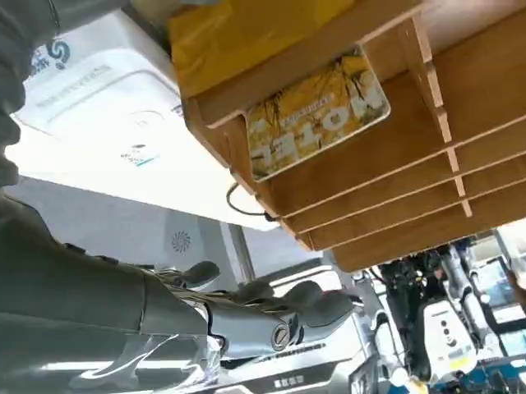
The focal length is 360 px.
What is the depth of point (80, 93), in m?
0.178
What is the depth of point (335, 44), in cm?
13.8
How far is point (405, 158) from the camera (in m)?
0.189
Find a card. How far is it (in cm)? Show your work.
Position in the image: (316, 115)
Opposite edges: (248, 149), (377, 79)
Apparent size = sqrt((377 - 248)^2 + (149 - 79)^2) = 147 px
True size: about 5.5 cm
Distance from the camera = focal length * true size / apparent size = 360 * 5.5 / 147 = 13.5 cm
